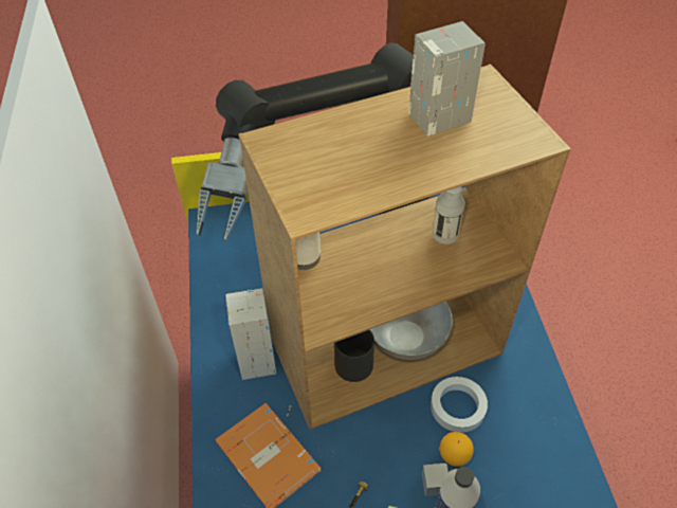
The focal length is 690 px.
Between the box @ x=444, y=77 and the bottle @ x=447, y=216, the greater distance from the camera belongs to the bottle.
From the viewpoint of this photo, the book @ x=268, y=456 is 1.30 m away.
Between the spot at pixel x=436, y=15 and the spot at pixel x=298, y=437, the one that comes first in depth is the spot at pixel x=298, y=437.
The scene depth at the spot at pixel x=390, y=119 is 1.05 m.
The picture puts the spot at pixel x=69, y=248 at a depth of 1.25 m.
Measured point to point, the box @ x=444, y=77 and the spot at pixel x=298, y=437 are 0.74 m apart.
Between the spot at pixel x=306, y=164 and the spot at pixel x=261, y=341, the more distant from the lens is the spot at pixel x=261, y=341.
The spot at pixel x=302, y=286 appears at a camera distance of 1.20 m.
